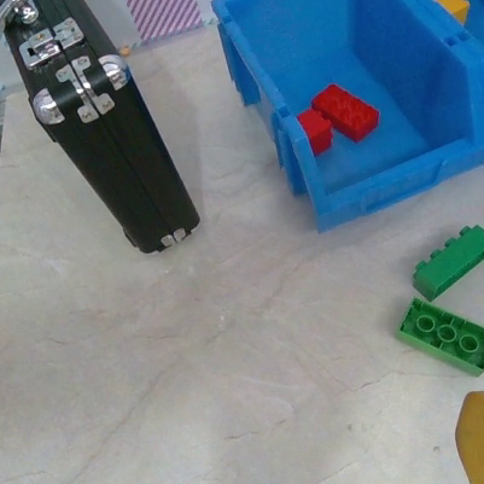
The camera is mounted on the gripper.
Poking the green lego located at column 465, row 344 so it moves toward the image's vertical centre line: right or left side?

right

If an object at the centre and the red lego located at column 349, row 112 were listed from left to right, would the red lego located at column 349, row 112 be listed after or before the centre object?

after

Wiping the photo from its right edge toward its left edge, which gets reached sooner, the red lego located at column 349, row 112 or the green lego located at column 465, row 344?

the green lego

